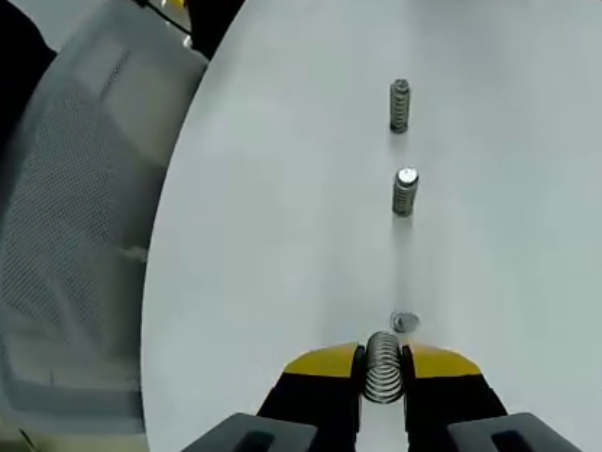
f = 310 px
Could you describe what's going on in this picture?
A gripper with black and yellow fingers reaches over a white table with a curved edge, holding a metal coil between its fingertips. Small metal pieces stand on the table ahead of it, two of them wrapped in coils. To the left, beyond the table's edge, is a grey piece with a mesh-like surface that looks like part of a chair.
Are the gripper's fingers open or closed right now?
Closed around an object
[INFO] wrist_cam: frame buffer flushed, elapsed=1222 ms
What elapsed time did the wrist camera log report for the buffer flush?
The log reported an elapsed time of 1222 ms.
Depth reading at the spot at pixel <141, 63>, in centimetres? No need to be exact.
30 cm
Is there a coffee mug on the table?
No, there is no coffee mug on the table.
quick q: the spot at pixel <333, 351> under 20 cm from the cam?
Yes
